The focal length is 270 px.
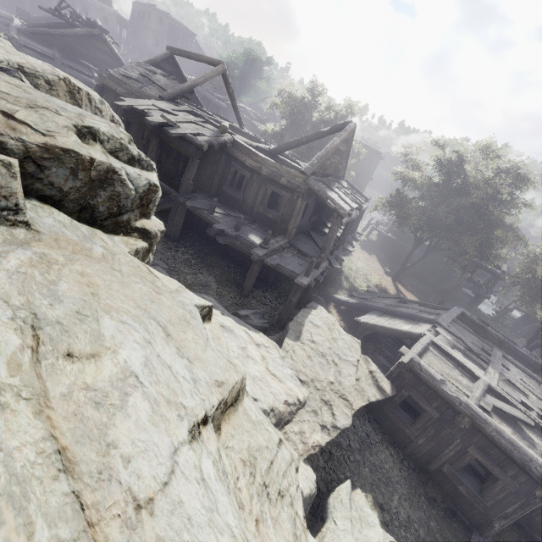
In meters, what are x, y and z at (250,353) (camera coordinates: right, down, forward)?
(-0.57, 2.29, 7.51)

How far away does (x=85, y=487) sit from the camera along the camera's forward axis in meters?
0.96

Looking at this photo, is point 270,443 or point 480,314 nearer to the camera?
point 270,443

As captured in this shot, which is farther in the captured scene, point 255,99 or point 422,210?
point 255,99

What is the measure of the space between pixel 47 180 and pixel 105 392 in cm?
323

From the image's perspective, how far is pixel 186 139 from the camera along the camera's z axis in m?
11.9

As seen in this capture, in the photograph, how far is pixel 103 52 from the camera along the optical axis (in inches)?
840

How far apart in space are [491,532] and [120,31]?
65.5 meters

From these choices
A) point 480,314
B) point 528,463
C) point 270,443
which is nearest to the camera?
point 270,443

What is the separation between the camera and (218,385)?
2.22 m

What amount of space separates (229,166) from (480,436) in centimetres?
1469

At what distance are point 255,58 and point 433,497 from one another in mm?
57254

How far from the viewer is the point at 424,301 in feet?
83.6

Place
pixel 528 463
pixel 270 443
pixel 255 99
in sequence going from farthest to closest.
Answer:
pixel 255 99 → pixel 528 463 → pixel 270 443

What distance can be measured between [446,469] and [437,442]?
783 mm

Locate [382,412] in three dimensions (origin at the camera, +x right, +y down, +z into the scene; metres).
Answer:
(4.21, 5.33, 10.25)

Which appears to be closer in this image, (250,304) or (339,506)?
(339,506)

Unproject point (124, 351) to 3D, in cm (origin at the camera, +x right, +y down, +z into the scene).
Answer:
(-93, 51, 173)

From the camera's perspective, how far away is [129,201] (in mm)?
4672

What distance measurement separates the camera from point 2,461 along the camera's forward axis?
868 millimetres

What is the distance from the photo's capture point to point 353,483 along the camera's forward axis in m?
7.90

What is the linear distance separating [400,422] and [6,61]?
14327 mm

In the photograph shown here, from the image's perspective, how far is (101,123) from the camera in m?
4.61
